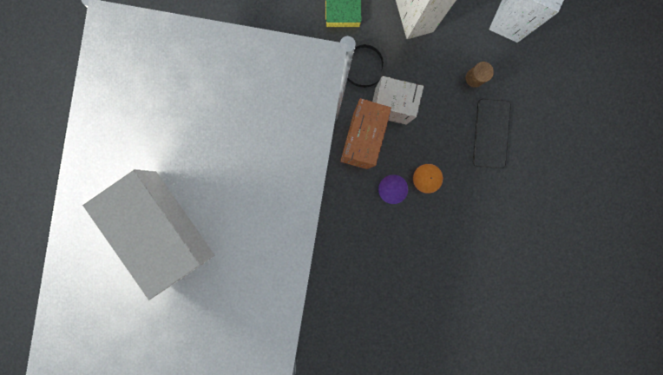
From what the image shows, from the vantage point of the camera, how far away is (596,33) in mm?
1111

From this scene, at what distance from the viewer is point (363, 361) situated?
3.608 ft

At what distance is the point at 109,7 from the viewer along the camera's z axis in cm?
53.2

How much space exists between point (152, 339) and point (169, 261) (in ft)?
0.383

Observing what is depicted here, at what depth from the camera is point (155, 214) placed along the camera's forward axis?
1.533 ft

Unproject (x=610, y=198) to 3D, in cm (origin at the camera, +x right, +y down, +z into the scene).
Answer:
(59.5, 2.3, 111.1)

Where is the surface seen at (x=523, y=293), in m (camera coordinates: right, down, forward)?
(0.408, 0.226, 1.107)

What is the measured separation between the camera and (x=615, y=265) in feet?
3.645

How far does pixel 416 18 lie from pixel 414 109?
0.170m

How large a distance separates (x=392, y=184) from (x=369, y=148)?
5.69 inches

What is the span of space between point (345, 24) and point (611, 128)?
60.6 cm

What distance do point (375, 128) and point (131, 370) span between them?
1.850 ft

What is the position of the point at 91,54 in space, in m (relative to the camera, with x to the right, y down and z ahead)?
(-0.243, -0.135, 0.532)

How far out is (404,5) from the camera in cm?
104.1

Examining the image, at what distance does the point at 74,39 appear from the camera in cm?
108.8

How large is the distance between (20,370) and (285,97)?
0.938 m

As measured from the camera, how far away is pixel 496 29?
108.7 cm

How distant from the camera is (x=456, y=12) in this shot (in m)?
1.105
